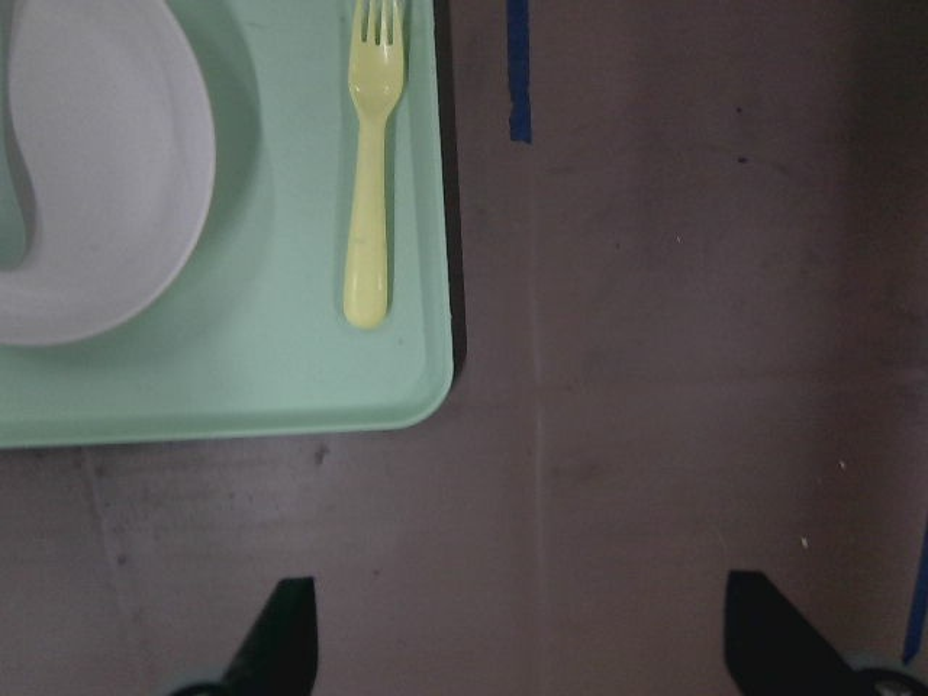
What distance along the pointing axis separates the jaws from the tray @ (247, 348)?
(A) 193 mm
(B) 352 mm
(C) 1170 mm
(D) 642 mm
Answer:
(A)
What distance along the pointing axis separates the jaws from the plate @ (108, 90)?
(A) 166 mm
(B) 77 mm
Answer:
(A)
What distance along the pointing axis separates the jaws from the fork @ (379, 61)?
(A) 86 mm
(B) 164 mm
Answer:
(B)
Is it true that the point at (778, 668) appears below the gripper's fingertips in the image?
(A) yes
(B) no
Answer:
(A)
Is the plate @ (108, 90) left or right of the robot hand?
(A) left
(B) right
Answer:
(A)
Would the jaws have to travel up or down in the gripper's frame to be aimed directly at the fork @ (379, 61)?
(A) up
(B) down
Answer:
(A)
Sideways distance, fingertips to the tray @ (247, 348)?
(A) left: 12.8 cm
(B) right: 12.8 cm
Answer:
(A)
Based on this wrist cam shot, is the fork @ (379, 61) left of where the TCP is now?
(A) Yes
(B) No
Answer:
(A)
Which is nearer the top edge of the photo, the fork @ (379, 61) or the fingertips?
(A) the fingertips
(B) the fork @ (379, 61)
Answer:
(B)
